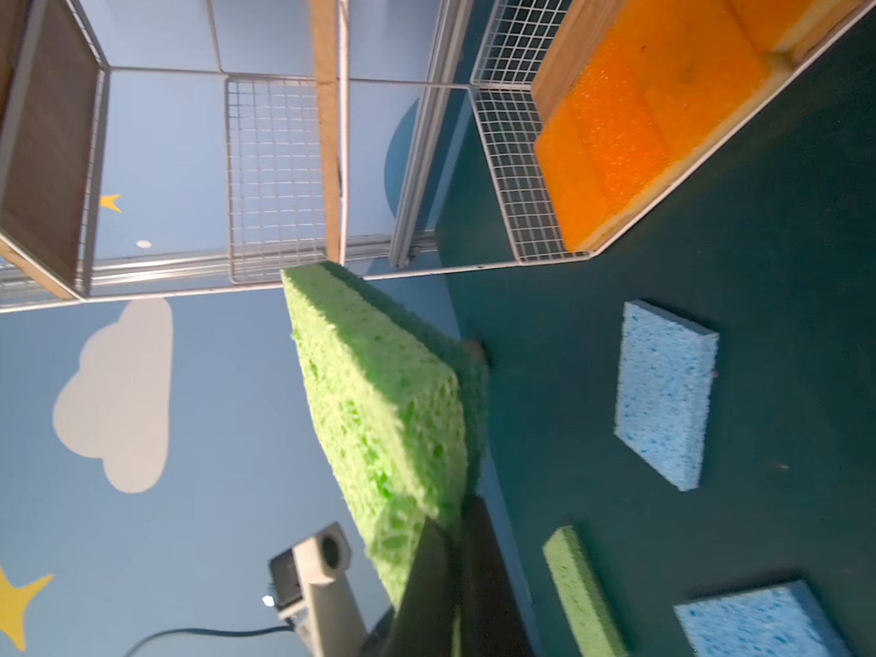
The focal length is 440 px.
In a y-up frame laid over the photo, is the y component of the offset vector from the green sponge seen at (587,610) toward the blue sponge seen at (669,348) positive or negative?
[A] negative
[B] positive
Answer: [B]
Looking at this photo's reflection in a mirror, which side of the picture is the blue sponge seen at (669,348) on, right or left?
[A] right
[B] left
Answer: [B]
